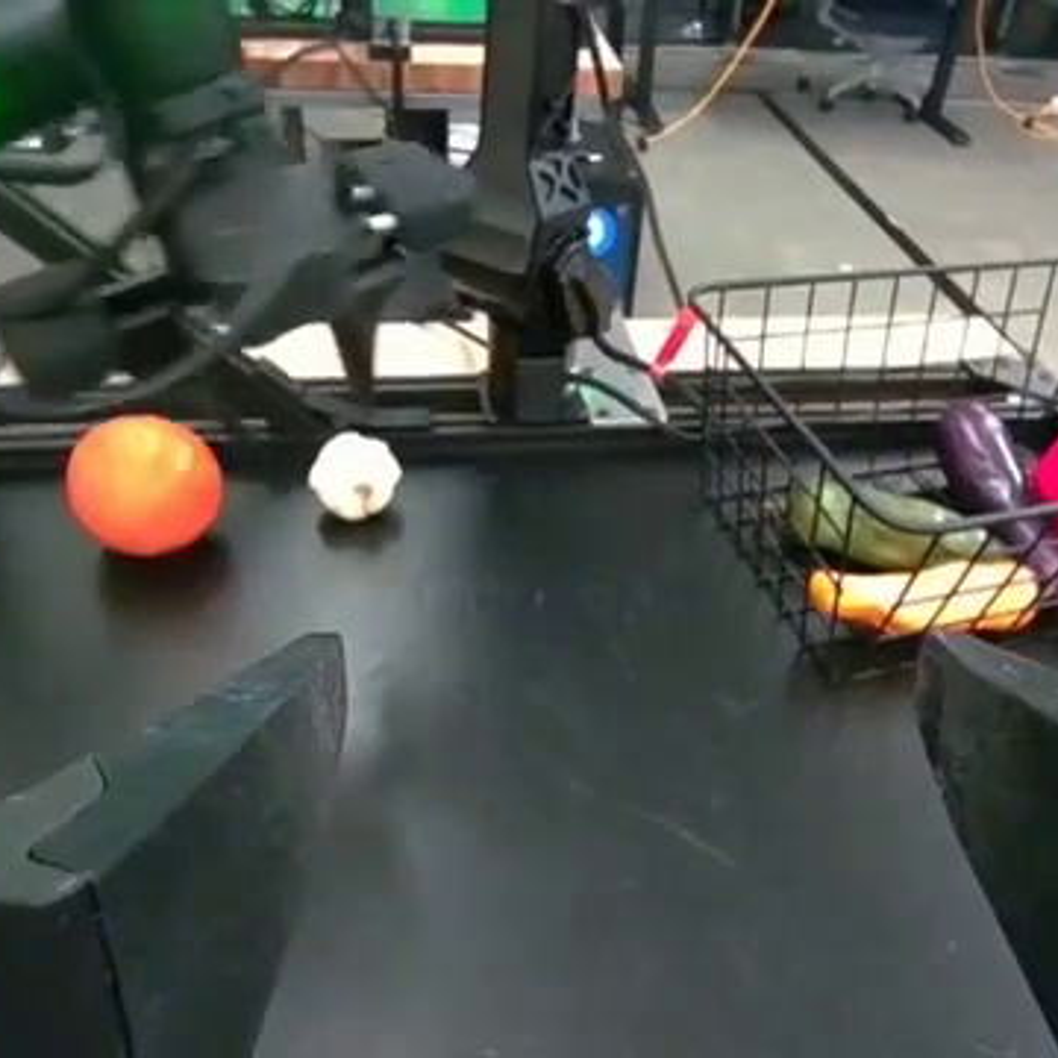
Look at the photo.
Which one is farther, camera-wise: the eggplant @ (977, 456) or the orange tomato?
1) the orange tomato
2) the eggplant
2
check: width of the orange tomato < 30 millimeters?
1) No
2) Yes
1
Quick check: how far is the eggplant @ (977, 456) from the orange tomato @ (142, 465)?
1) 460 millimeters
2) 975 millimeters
1
